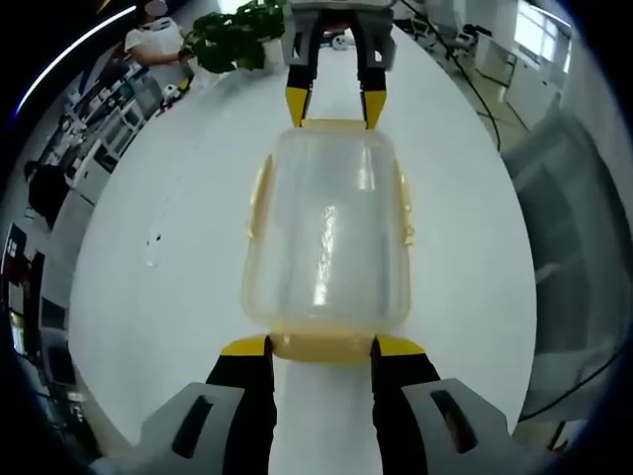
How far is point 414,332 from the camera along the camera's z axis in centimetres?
18.5

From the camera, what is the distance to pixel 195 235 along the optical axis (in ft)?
0.891

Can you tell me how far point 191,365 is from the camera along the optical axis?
0.642ft

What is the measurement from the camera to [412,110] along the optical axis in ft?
1.044

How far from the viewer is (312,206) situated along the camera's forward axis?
0.216 m

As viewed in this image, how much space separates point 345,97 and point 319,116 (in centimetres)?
8.5

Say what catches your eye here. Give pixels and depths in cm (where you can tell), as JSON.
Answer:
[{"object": "grey mesh chair", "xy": [574, 248]}, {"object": "white table", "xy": [168, 297], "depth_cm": 23.8}, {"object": "clear plastic food container", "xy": [326, 237]}, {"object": "potted plant", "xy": [237, 35]}]

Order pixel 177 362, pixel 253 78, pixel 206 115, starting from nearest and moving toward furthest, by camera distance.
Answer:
pixel 177 362, pixel 206 115, pixel 253 78

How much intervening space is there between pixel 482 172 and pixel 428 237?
0.540ft

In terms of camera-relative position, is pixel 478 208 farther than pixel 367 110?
Yes

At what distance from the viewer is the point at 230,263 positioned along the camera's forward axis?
24.4 centimetres

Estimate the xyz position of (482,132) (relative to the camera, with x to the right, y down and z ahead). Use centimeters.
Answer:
(31.4, -20.8, 27.9)

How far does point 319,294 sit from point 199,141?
1.418 ft

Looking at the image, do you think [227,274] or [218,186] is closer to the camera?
[227,274]

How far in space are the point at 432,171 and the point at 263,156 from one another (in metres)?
0.259

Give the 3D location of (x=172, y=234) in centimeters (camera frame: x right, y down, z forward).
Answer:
(-24.4, -0.7, 28.2)

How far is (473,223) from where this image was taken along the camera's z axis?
21.9 cm

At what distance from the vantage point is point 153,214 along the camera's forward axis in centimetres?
31.1
